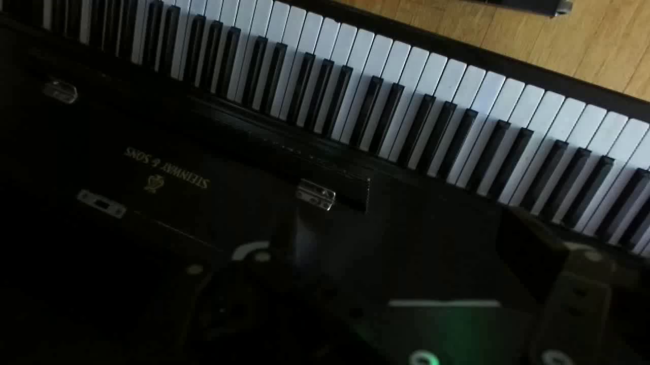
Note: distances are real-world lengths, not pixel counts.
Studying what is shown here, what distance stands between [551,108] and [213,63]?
44.4 cm

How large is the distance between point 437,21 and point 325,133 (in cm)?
85.6

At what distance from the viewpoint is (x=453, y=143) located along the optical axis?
476mm

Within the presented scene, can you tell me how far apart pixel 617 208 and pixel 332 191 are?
1.149 ft

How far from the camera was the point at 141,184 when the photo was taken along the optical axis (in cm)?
40.0

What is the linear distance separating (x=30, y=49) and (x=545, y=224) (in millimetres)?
718

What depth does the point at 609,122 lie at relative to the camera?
17.00 inches

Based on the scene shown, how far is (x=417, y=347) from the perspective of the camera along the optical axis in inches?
2.85

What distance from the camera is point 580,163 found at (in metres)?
0.45

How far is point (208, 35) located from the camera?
521 mm

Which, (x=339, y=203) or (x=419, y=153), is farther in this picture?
(x=419, y=153)

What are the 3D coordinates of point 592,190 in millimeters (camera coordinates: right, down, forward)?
(323, 8, 453)

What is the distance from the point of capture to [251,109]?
0.53 meters

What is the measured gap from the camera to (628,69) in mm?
1119

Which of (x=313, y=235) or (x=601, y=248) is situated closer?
(x=313, y=235)

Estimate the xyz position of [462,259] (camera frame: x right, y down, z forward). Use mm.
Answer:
(147, 82, 404)

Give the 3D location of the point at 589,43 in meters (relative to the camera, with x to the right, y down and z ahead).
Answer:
(0.785, -0.420, 1.115)

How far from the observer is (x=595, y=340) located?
2.93 inches

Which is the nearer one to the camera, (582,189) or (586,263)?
(586,263)

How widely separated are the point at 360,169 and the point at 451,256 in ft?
0.51

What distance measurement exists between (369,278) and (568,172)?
287mm

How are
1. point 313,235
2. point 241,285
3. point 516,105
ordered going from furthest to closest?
point 516,105, point 313,235, point 241,285

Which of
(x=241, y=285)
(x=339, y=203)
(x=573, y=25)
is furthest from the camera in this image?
(x=573, y=25)
